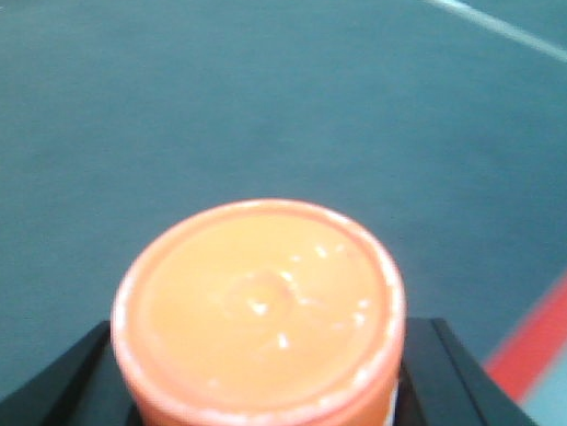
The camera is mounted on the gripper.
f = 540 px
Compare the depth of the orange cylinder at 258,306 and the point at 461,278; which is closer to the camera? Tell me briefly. Going with the orange cylinder at 258,306.
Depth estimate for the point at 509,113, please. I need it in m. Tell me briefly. About 0.657 m from the camera.
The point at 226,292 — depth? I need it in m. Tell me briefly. Estimated at 0.094 m.
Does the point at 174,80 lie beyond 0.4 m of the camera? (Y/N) Y.
